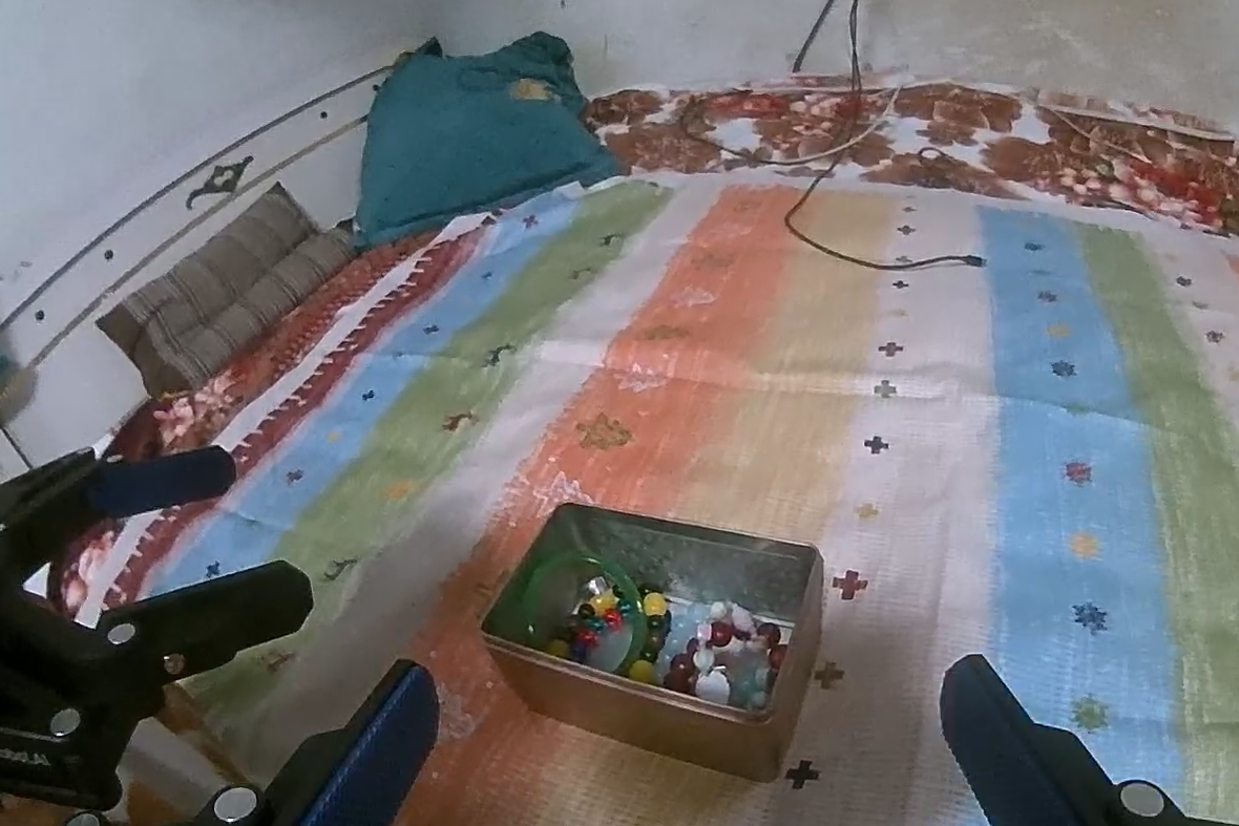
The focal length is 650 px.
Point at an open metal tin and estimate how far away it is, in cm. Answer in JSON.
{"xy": [797, 638], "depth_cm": 26.3}
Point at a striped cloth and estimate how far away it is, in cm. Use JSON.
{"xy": [1049, 481], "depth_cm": 37.4}
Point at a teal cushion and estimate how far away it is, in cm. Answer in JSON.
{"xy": [471, 134], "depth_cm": 85.6}
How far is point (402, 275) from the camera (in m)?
0.733
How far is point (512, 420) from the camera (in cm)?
48.7
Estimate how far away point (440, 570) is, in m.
0.383
